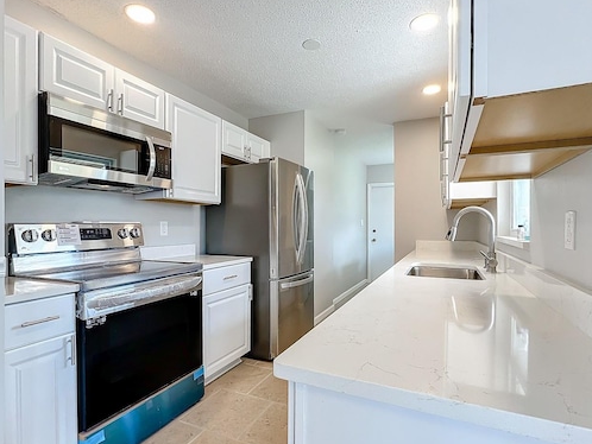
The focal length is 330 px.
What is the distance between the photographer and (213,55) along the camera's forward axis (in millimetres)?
2265

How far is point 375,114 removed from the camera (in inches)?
138

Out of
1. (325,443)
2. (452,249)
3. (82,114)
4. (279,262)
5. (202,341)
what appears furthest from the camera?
(452,249)

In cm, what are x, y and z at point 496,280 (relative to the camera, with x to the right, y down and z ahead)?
(102, 30, 168)

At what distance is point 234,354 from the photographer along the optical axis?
2553 millimetres

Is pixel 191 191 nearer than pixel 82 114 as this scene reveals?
No

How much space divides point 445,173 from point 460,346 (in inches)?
70.0

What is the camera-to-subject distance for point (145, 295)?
169cm

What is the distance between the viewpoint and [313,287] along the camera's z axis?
3367mm

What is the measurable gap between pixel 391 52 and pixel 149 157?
69.3 inches

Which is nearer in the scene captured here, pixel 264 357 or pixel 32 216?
pixel 32 216

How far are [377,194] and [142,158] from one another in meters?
5.07

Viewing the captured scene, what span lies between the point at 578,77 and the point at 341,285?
14.1ft

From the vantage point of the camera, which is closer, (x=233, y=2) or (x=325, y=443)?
(x=325, y=443)

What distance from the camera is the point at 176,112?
2315 millimetres

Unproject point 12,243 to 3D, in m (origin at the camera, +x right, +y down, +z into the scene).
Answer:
(-1.40, 0.11, 1.63)

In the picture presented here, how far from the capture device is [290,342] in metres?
2.92

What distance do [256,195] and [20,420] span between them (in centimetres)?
191

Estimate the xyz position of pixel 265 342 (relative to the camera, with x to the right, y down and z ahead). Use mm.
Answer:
(-252, 1001, 2771)

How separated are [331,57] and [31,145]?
6.11 feet

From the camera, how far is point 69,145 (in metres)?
1.63

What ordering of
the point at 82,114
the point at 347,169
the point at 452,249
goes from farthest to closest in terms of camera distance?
the point at 347,169, the point at 452,249, the point at 82,114

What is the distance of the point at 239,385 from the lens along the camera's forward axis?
236 centimetres
